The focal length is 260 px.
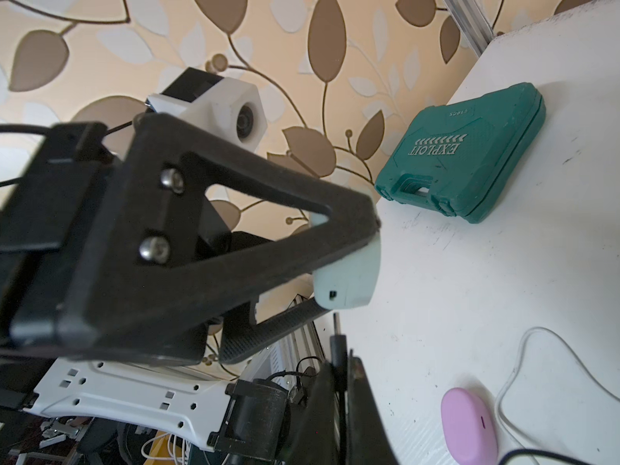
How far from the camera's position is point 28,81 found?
17.91 inches

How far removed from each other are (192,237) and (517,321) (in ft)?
1.009

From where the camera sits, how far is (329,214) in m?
0.087

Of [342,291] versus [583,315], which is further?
[583,315]

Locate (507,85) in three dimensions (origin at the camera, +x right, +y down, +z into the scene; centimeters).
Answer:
(34.7, -24.2, 41.8)

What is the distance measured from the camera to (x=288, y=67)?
51.7 centimetres

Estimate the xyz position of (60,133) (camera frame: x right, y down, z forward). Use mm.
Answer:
(-75, -28, 87)

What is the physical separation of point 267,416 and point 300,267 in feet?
1.000

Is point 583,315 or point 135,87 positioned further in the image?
point 135,87

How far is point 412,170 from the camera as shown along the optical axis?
17.34 inches

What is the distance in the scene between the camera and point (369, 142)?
599 millimetres

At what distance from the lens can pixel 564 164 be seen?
276 millimetres

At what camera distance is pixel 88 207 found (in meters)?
0.076

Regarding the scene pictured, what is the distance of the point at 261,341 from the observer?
14.4 cm

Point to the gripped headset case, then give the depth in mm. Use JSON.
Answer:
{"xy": [350, 278], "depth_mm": 100}

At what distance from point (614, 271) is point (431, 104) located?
1.693 ft

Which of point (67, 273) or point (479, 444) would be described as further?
point (479, 444)

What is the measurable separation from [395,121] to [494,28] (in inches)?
10.85
